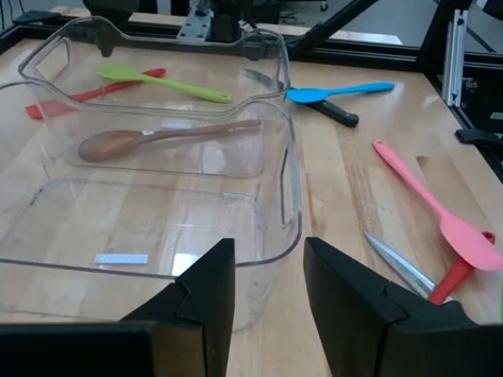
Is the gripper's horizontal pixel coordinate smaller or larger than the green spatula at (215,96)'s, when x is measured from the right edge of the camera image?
smaller
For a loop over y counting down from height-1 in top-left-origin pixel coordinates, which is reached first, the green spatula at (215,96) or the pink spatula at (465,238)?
the pink spatula
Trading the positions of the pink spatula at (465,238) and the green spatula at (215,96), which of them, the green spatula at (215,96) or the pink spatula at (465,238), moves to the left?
the pink spatula
